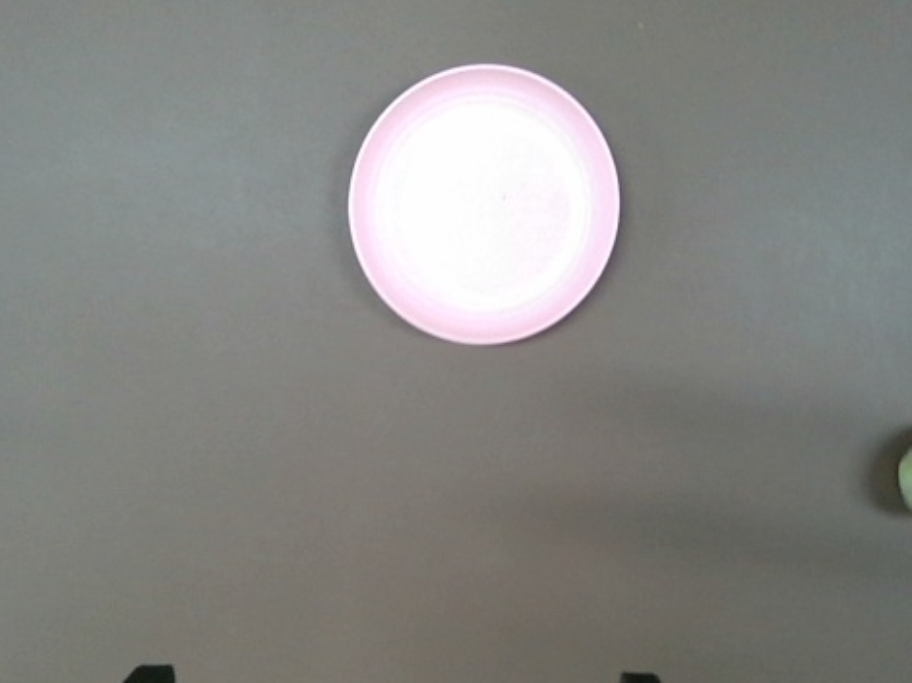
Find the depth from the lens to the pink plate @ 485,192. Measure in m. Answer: 0.564
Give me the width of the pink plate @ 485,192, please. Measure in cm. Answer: 19.9
